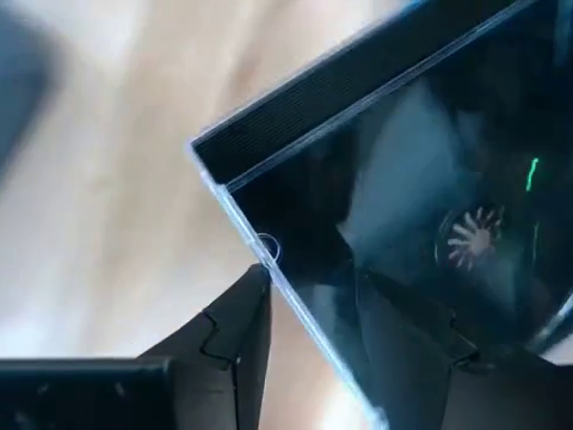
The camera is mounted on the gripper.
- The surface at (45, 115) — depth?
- I'd say 0.165 meters.
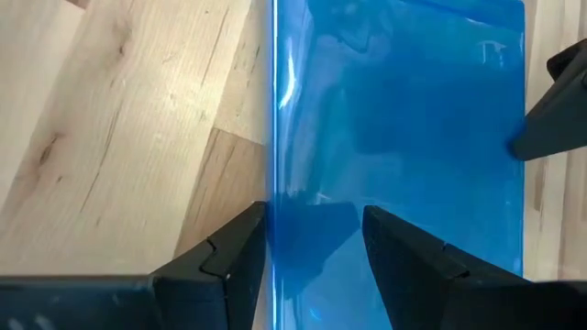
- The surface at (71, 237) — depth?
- I'd say 0.079 meters.
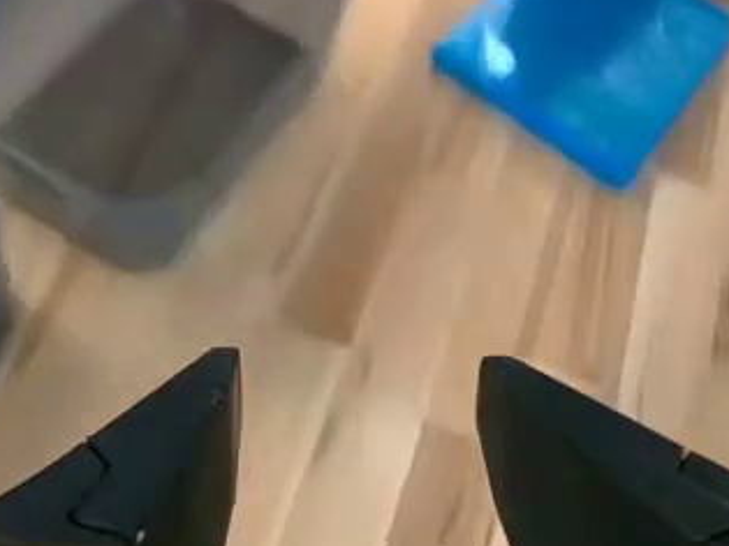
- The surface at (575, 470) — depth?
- I'd say 0.081 meters.
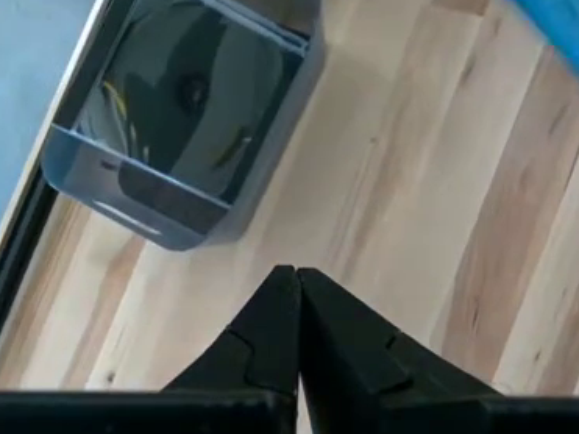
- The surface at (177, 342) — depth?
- I'd say 0.383 meters.
